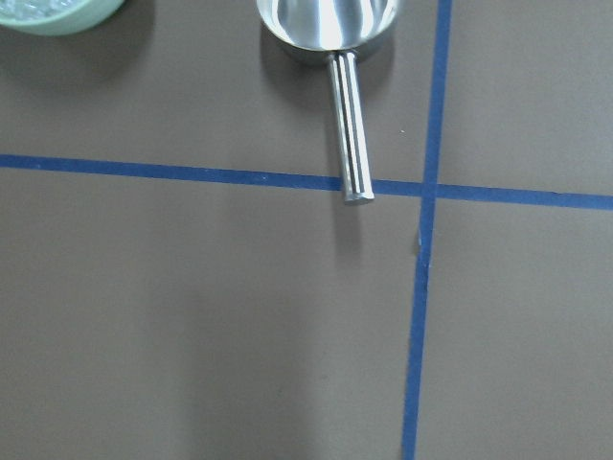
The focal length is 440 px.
Could you check if the point at column 56, row 189 is closer to the camera than 14 cm?
[1] Yes
[2] No
2

Distance of the point at column 467, row 136 from the lens?
[1] 31.4 cm
[2] 17.7 cm
1

How far is the point at column 56, row 189 away from the point at column 467, row 136?
[1] 14.4 cm
[2] 30.4 cm
2

Looking at this photo, what's the depth of the point at column 85, row 53?
[1] 33.2 cm
[2] 17.6 cm
1

Checking: how far is the point at column 85, row 53 from the point at column 531, row 274?
[1] 71.1 cm
[2] 18.5 cm
[3] 36.3 cm
[4] 9.4 cm
3

Are the camera and the point at column 166, row 152 separated by more than 10 cm?
[1] Yes
[2] No
1

